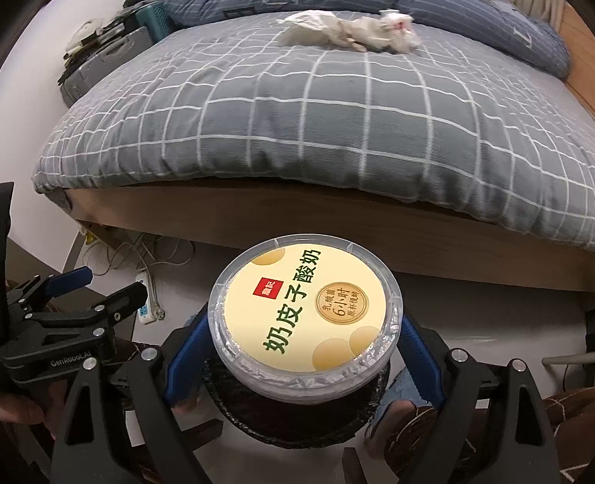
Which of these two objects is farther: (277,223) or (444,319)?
(444,319)

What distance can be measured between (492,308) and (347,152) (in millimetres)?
687

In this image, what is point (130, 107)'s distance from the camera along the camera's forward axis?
21.7cm

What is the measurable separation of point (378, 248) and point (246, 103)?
9.23 inches

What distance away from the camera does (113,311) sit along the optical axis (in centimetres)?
10.8

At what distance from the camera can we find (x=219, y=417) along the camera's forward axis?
482mm

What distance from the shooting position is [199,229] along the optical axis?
371 mm

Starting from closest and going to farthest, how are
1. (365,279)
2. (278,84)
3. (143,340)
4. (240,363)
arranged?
(240,363)
(365,279)
(278,84)
(143,340)

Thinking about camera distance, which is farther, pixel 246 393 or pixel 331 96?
pixel 246 393

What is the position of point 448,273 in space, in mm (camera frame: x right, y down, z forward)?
(242, 51, 322)

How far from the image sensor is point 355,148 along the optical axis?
164 millimetres

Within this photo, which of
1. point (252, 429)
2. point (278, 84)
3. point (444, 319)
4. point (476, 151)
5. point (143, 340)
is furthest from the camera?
point (143, 340)

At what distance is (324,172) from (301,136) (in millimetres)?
34

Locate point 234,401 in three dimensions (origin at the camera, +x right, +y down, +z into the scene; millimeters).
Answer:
(-104, 254, 305)

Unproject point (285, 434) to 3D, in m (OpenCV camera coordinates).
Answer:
(-0.022, 0.286, 0.268)

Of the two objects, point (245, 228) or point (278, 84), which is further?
point (245, 228)

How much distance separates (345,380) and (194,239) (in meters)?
0.409

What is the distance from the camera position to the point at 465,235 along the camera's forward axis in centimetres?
22.6

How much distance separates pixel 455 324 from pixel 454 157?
0.558 m

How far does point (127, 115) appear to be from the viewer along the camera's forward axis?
0.213 meters

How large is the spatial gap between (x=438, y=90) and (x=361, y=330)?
201 mm

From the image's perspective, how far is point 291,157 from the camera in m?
0.180

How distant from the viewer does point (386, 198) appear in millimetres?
221
